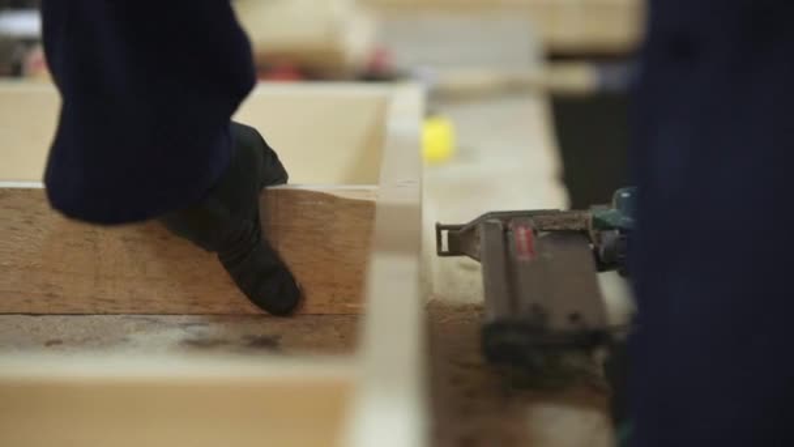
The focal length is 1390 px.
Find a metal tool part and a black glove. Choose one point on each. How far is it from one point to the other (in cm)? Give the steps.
Metal tool part: pixel (543, 275), depth ~ 98.3 cm
Black glove: pixel (242, 224), depth ~ 105.7 cm
Offset across the image ~ 22.5 cm
Depth offset = 105.7 - 98.3 = 7.4 cm
Straight-line distance = sqrt(offset across the image**2 + depth offset**2) = sqrt(22.5**2 + 7.4**2) = 23.7 cm
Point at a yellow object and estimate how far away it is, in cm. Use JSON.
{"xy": [438, 140], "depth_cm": 160.1}
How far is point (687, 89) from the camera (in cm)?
77.6
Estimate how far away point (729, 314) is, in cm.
78.8
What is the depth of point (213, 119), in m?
1.01
